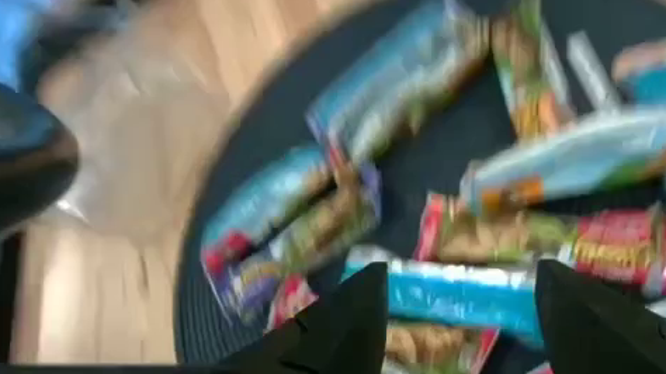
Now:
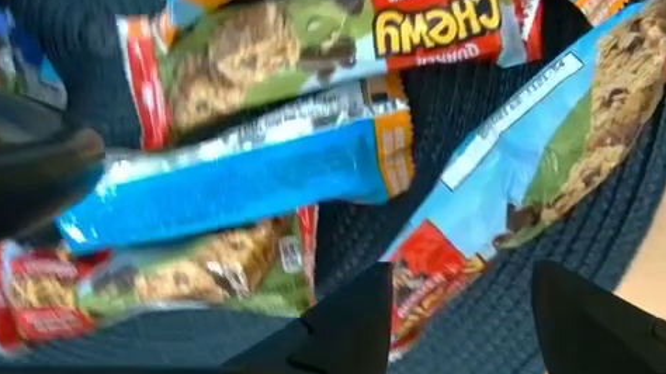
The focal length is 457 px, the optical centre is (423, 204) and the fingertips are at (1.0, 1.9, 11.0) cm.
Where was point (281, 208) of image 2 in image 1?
[474, 324]
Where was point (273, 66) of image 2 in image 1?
[509, 243]
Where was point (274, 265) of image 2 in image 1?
[454, 358]
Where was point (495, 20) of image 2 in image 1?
[646, 261]
